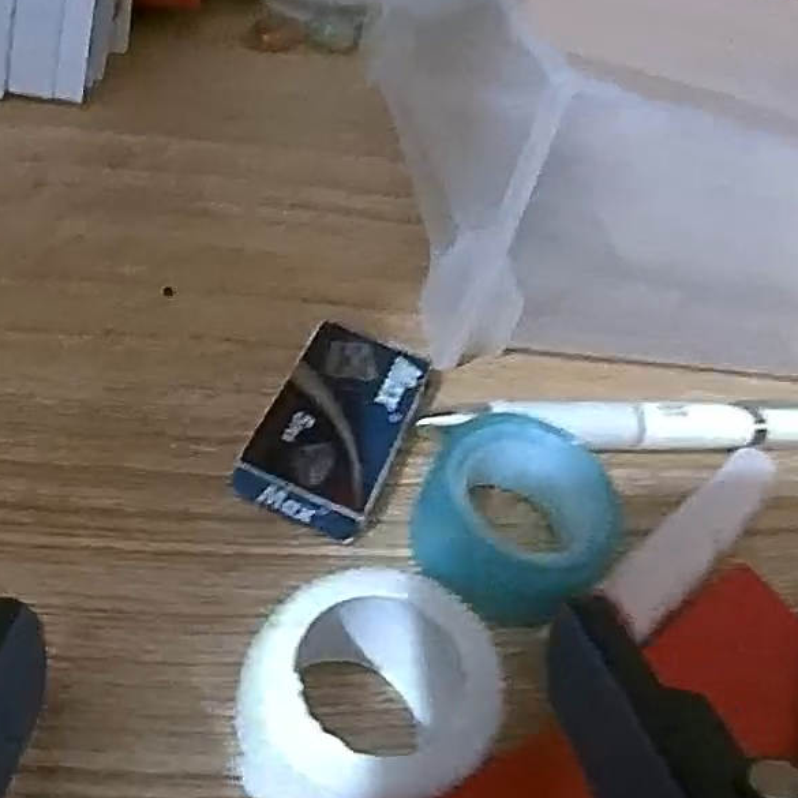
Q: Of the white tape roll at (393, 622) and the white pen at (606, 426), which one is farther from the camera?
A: The white pen.
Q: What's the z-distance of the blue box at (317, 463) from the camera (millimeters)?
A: 162 mm.
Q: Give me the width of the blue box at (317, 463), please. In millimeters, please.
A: 27 mm.
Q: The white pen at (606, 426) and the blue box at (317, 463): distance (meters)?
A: 0.069 m.
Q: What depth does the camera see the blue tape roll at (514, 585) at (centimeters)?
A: 14.4 cm.
